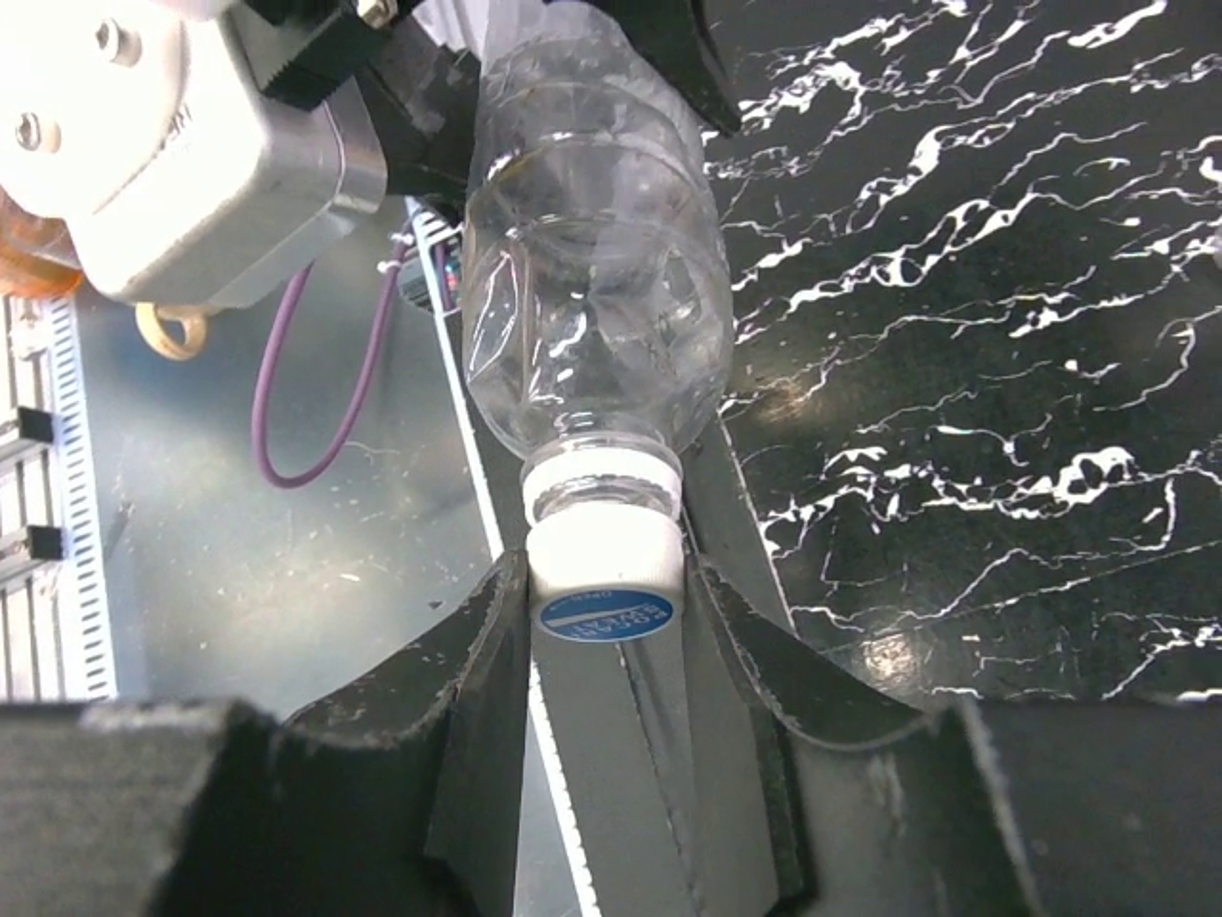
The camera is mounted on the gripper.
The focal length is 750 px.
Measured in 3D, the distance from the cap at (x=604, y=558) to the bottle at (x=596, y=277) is 59 mm.
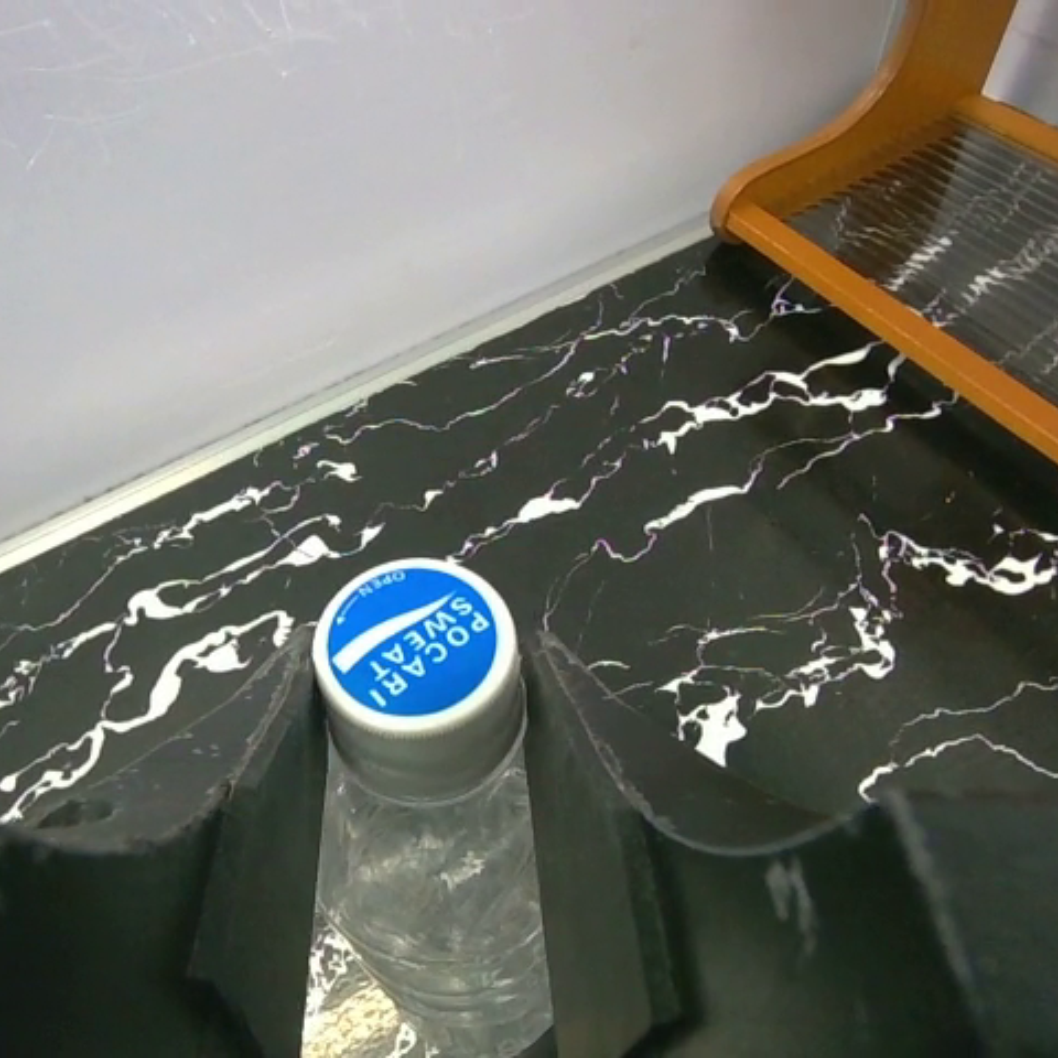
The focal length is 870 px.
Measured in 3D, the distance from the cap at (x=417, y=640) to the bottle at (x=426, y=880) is 54 mm.
